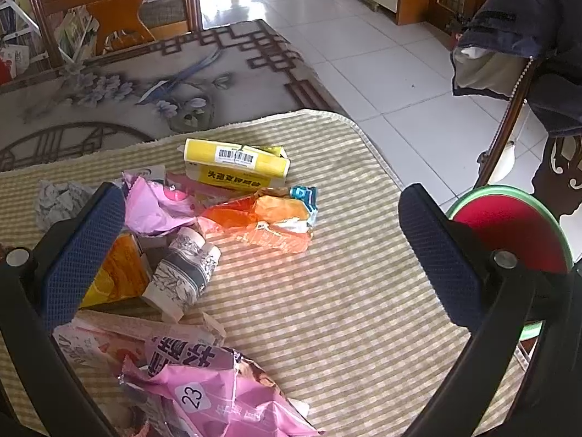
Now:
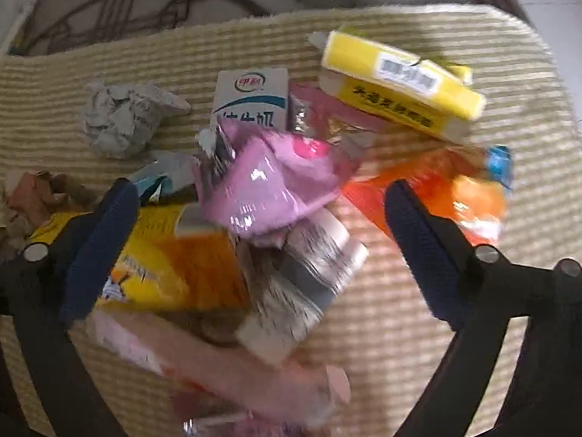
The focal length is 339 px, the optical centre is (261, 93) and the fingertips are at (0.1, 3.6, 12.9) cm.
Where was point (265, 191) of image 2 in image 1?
[148, 210]
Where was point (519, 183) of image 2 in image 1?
[335, 209]
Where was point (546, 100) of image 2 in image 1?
[353, 157]
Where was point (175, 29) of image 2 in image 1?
[93, 153]
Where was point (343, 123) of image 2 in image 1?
[204, 195]
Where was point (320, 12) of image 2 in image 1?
[187, 134]
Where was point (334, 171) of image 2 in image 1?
[191, 208]
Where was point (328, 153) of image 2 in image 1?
[186, 198]
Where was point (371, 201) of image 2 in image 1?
[215, 223]
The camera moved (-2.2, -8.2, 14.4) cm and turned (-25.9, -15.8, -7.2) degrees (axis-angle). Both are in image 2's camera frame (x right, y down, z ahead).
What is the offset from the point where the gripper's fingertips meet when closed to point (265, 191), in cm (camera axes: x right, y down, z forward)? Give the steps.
Same point in image 1: (148, 210)
Lens distortion: too large to triangulate
Depth: about 14.1 cm
Right of the camera = (x - centre x) * depth / focal length = (265 - 261) * 14.1 / 339 = 0.2 cm
Down from the camera = (y - centre y) * depth / focal length = (191 - 93) * 14.1 / 339 = 4.1 cm
Offset = (right, down, depth) - fingertips = (0.2, 4.1, 14.1) - (0.1, 3.6, 12.9) = (0.1, 0.5, 1.2) cm
Between the fingers? maybe
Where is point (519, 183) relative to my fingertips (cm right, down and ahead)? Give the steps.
Same point in image 1: (335, 209)
Lens distortion: too large to triangulate
Depth: about 19.1 cm
Right of the camera: about 19.1 cm
Down from the camera: about 6.6 cm
Offset = (right, down, depth) - fingertips = (19.1, 6.6, 19.1) - (0.1, 3.6, 12.9) = (19.0, 3.0, 6.2) cm
Between the fingers? no
